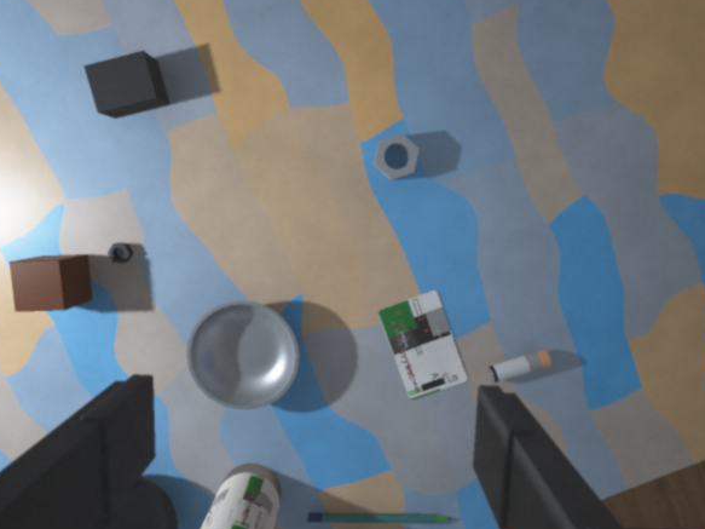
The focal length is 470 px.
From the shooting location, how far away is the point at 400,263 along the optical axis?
0.402 m

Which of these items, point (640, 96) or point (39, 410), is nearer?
point (640, 96)

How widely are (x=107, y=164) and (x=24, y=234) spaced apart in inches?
3.73

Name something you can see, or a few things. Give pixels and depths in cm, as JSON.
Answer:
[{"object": "card", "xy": [422, 345], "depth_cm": 41.1}, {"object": "nut", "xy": [406, 147], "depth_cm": 37.2}, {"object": "pen", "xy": [375, 518], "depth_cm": 42.6}, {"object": "battery", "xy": [519, 366], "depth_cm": 40.0}, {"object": "cube", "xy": [51, 282], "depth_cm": 36.5}, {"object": "block", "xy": [127, 85], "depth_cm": 35.7}]

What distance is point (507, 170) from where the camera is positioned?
39.1 cm

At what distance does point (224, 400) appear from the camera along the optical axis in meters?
0.396

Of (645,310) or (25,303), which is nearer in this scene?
(25,303)

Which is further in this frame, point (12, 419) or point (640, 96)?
point (12, 419)

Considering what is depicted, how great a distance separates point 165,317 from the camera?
1.344ft

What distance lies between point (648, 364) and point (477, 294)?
0.163 metres

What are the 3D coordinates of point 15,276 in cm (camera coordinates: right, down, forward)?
(-26.2, 0.9, 36.5)

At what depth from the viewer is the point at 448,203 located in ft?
1.296

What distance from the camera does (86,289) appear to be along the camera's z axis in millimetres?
398

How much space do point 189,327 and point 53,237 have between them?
0.137 meters

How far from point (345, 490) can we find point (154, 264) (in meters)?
0.263

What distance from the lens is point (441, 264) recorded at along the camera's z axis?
40.2 cm

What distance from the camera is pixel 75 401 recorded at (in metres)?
0.420

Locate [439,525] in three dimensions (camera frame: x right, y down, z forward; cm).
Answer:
(7.9, 23.8, 43.5)
